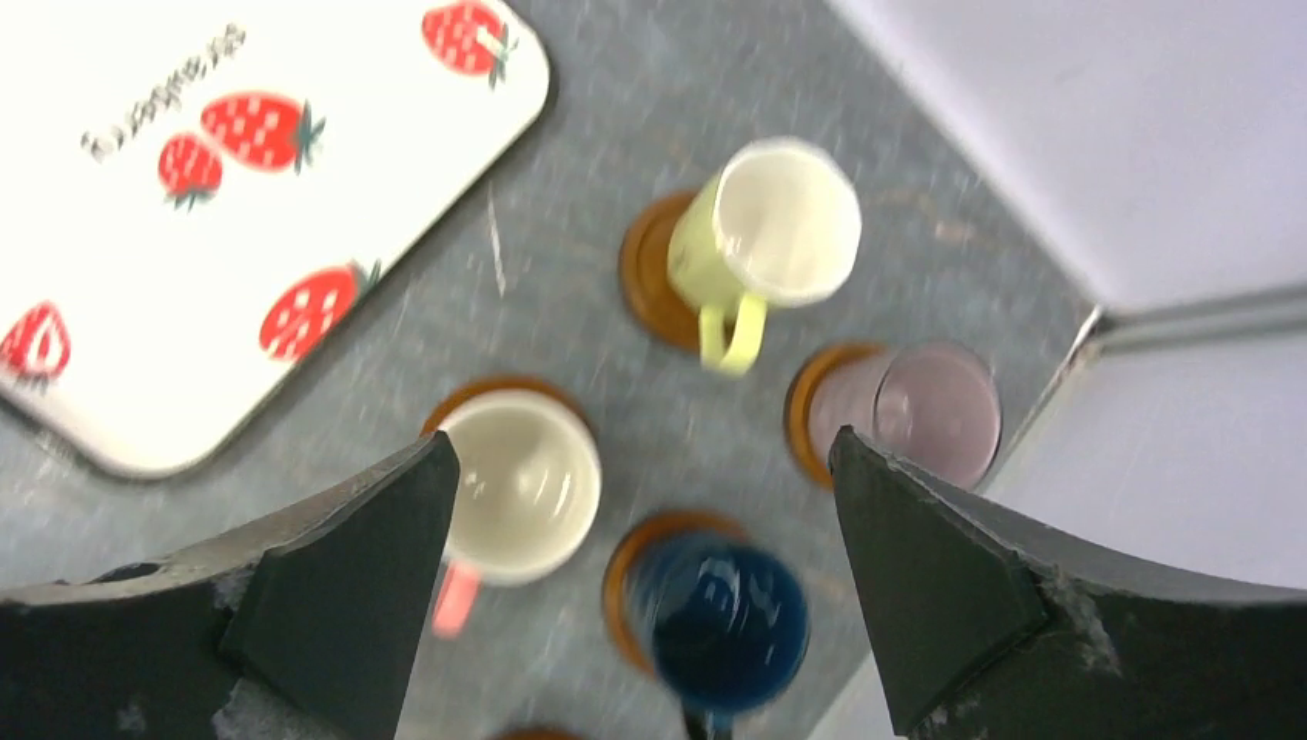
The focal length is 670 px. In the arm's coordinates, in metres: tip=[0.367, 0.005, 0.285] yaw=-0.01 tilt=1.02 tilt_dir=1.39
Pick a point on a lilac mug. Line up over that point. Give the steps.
Lilac mug: pixel (927, 413)
Going straight down, the gripper lands at: (540, 445)
Error right in the picture ≈ 0.255 m
Error up in the picture ≈ 0.022 m
Picture right, in the arm's axes = (cos(yaw), sin(yaw)) = (cos(-0.01), sin(-0.01)) = (1.000, -0.010)
Picture up, in the arm's axes = (-sin(yaw), cos(yaw)) = (0.010, 1.000)
Move = error right × picture right + error up × picture up = 0.255 × (1.000, -0.010) + 0.022 × (0.010, 1.000) = (0.255, 0.019) m
Goal = tip + move = (0.367, 0.005) + (0.255, 0.019) = (0.622, 0.024) m
Distance to move = √(0.255² + 0.019²) = 0.256 m
Already lined up (within 0.02 m)? 0.256 ≥ 0.02, so no
